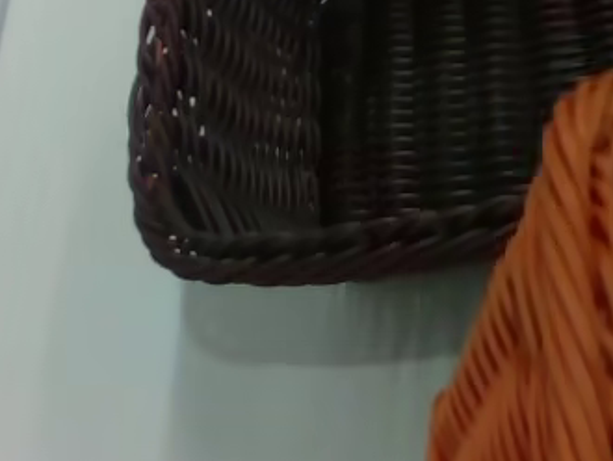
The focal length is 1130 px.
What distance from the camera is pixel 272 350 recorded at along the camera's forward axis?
448mm

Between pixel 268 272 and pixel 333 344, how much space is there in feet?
0.307

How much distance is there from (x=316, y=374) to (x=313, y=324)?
0.069 ft

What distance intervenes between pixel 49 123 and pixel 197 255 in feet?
0.765

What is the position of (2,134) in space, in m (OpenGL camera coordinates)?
(-0.154, 0.049, -0.574)

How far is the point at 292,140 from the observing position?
0.459 metres

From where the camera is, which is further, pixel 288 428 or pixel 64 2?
pixel 64 2

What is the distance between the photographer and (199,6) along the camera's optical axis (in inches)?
17.00

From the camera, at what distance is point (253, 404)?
44.0cm

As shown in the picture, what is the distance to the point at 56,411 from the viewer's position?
1.580ft

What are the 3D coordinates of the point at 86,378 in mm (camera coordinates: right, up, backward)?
(-94, -63, -483)

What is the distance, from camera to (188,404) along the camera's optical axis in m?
0.454

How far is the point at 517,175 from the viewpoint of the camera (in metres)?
0.413

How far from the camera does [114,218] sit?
1.699 ft

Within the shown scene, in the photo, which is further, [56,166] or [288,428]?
[56,166]

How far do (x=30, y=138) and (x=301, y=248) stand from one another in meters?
0.261

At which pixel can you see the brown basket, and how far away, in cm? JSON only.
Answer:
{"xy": [456, 34], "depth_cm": 45.8}
